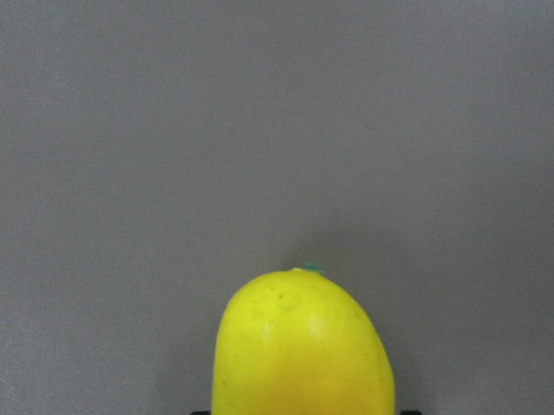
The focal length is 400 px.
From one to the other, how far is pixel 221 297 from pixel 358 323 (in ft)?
0.213

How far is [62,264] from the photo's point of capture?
0.175m

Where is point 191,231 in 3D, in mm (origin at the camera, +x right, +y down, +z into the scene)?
(-37, 10, 177)

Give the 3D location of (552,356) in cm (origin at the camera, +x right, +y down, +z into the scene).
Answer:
(12.1, 6.5, 17.5)

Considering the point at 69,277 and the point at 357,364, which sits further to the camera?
the point at 69,277

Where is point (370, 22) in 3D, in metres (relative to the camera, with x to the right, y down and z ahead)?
(0.043, -0.085, 0.182)

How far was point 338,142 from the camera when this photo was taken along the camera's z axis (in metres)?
0.179

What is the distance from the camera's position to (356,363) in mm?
129

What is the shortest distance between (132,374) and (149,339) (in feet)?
0.055

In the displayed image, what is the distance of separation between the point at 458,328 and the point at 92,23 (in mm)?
212

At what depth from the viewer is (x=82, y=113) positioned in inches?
7.01

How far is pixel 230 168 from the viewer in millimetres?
178

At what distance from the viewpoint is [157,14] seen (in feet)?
0.592

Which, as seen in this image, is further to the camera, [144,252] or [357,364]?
[144,252]

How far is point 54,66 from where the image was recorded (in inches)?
7.04

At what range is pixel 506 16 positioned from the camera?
0.183 meters

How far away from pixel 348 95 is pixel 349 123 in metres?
0.013

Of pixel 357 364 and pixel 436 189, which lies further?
pixel 436 189

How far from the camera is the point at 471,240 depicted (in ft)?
0.583

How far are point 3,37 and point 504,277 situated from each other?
24.8 centimetres

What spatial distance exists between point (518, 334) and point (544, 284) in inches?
0.99
